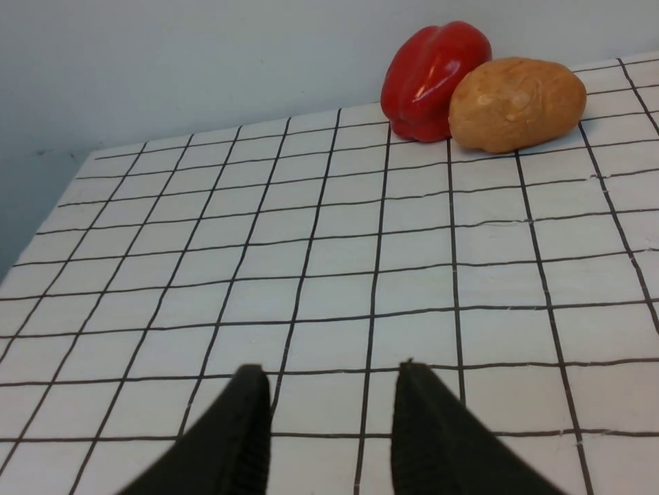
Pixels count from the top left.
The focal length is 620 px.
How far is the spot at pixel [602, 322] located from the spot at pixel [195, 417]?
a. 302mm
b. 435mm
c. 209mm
c. 209mm
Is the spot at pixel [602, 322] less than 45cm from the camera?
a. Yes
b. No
a. Yes
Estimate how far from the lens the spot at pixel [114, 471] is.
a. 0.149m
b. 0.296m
b. 0.296m
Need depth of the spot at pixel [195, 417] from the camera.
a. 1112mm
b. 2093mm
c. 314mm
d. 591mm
c. 314mm
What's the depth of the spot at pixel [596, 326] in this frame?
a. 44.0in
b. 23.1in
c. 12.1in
c. 12.1in
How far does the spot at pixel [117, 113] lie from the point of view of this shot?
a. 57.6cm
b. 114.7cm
a. 57.6cm
